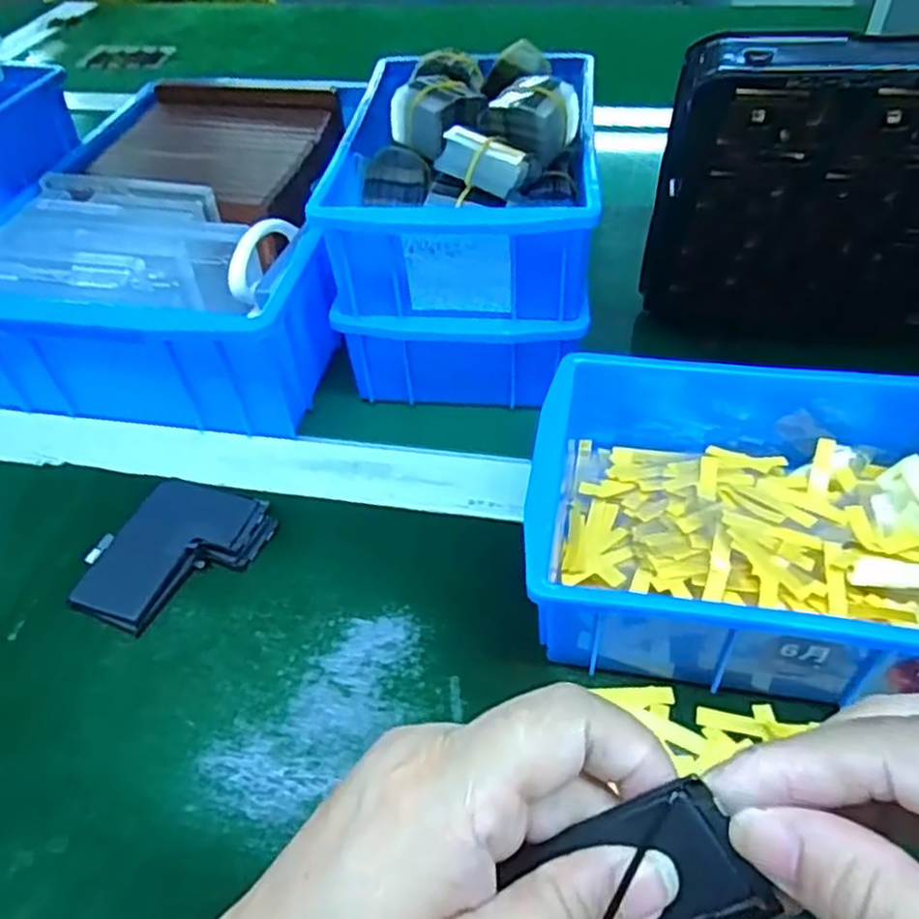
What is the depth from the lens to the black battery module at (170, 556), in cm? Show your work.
Edges: (103, 621), (235, 492)
Actual span parallel to the image plane: about 8.7 cm
Span in pixels = sqrt((235 - 103)^2 + (621 - 492)^2) = 185 px
Focal length: about 750 px
Depth = focal length * actual span / span in pixels = 750 * 8.7 / 185 = 35.3 cm
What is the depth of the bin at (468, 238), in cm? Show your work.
Edges: (306, 205), (601, 205)
Actual span parallel to the image plane: about 15.5 cm
Span in pixels = 601 - 306 = 295 px
Depth = focal length * actual span / span in pixels = 750 * 15.5 / 295 = 39.4 cm
